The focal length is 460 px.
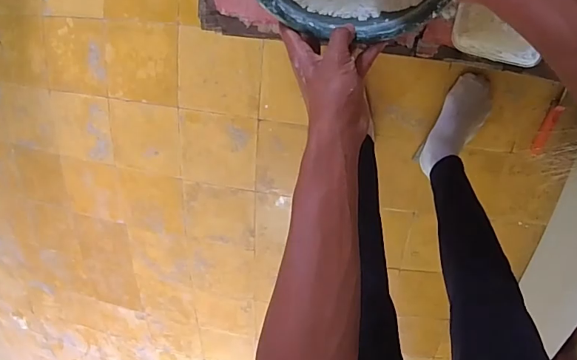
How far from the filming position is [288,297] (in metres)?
0.370

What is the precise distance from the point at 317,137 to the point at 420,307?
1.035 m

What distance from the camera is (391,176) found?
1087 millimetres

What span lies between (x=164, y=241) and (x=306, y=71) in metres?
0.965

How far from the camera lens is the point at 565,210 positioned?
967 millimetres

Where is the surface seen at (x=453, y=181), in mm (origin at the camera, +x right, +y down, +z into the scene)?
(330, 7, 870)

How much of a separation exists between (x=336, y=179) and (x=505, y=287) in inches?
16.19

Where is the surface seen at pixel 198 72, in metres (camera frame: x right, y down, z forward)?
(-0.208, -0.237, 1.001)

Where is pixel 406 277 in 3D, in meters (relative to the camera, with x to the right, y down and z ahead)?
(0.327, 0.281, 1.238)

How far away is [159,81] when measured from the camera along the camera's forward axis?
3.390 feet

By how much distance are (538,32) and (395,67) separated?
2.130 feet

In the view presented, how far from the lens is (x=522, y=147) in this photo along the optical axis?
986mm

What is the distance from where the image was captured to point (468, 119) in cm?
95.4

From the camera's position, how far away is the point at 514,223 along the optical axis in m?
1.098

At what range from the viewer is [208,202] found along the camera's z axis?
119.0 centimetres

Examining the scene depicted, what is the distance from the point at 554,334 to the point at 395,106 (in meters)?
0.709

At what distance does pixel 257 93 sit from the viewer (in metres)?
1.013

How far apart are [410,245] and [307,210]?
2.824ft
